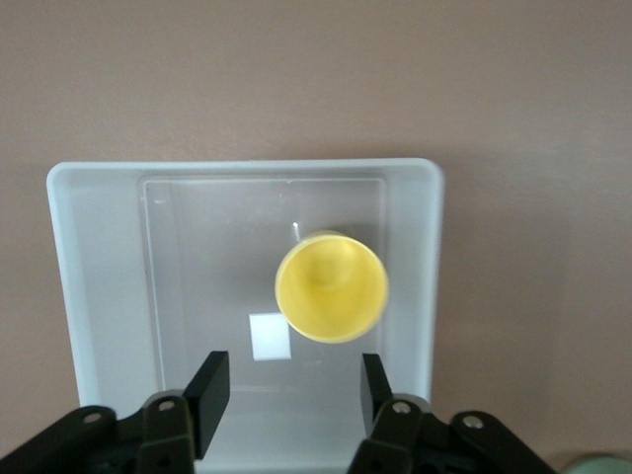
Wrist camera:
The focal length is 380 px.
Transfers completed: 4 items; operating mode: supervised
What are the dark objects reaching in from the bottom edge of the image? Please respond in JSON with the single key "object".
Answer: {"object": "gripper fingers"}
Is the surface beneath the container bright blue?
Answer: No, it is brownish.
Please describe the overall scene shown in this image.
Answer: A pale, translucent rectangular container rests on a plain brownish surface, with a round yellow object and a small white square inside it. Two black gripper fingers extend into view from the bottom edge. Part of a pale green object is visible in the bottom right corner.
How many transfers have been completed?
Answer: 4 items
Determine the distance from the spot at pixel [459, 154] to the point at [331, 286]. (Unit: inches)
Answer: 6.4 inches
